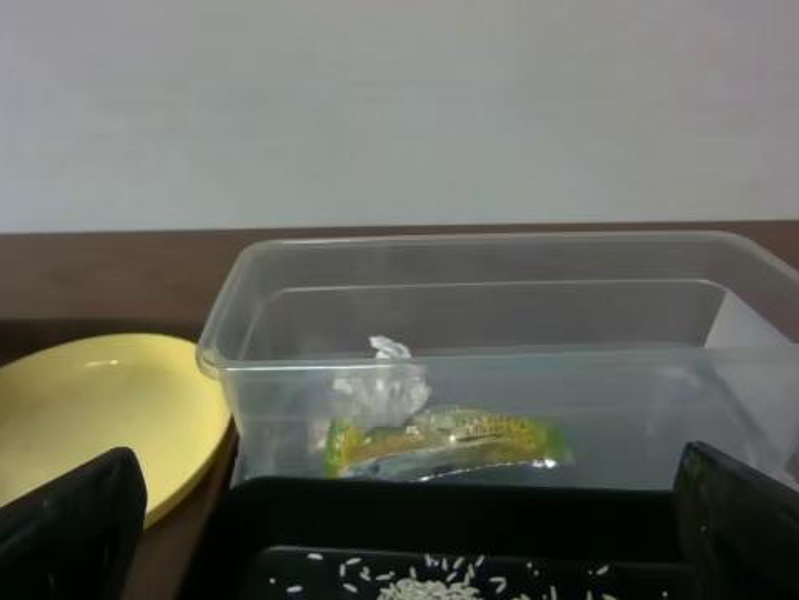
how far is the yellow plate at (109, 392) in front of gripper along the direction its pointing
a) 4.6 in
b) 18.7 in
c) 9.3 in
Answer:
c) 9.3 in
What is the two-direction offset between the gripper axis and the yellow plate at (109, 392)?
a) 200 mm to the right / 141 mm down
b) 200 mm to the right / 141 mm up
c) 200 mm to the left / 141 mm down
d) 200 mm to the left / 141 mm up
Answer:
c) 200 mm to the left / 141 mm down
